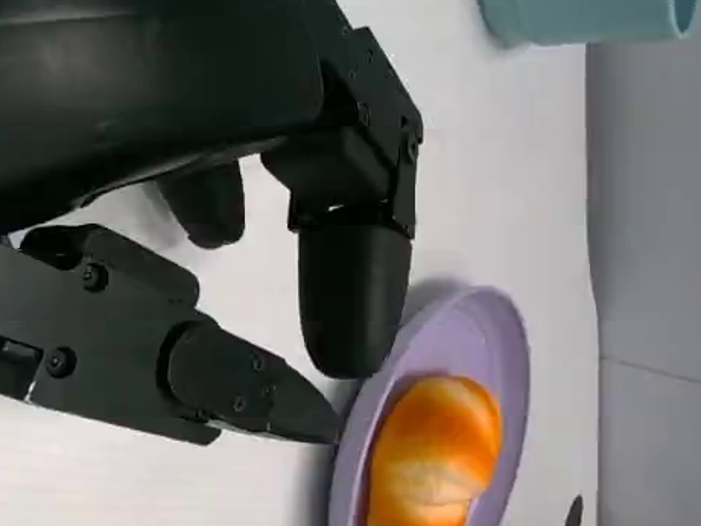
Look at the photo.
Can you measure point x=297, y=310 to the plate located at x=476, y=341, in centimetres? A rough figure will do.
15
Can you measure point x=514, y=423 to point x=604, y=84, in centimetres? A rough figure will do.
28
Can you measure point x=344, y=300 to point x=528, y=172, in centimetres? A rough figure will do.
31
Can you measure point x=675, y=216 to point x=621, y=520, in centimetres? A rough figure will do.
36
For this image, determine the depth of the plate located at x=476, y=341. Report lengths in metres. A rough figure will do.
0.36
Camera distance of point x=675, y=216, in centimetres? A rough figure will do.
49
